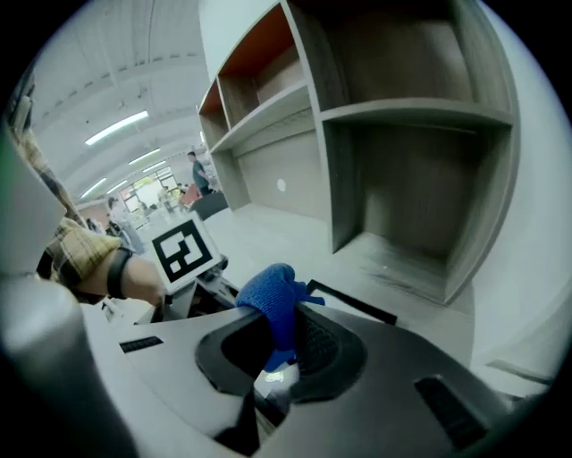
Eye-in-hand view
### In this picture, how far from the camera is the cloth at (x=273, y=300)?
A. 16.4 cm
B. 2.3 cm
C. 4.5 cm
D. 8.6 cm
D. 8.6 cm

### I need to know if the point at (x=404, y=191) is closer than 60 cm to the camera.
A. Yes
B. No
A. Yes

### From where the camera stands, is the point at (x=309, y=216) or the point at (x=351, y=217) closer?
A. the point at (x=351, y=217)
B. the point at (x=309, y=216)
A. the point at (x=351, y=217)

